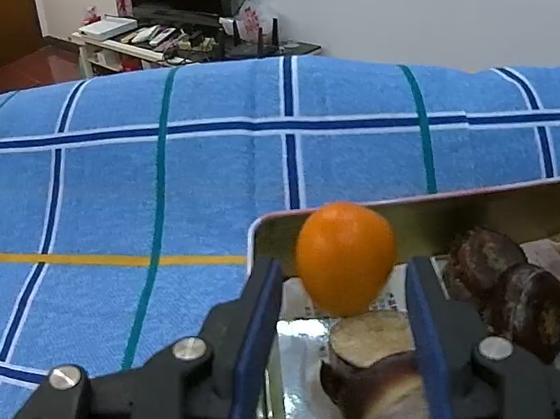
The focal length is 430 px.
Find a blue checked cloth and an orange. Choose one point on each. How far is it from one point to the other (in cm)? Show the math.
Blue checked cloth: at (35, 206), depth ≈ 21.9 cm
Orange: at (344, 246), depth ≈ 13.1 cm
Difference across the image ≈ 19.7 cm
Depth difference = 21.9 − 13.1 = 8.8 cm
Distance = √(difference across the image² + depth difference²) = √(19.7² + 8.8²) = 21.6 cm
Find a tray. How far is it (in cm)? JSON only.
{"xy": [293, 415], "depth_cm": 14.2}
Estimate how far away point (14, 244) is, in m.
0.205
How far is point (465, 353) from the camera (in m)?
0.077
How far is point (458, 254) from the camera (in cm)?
17.9
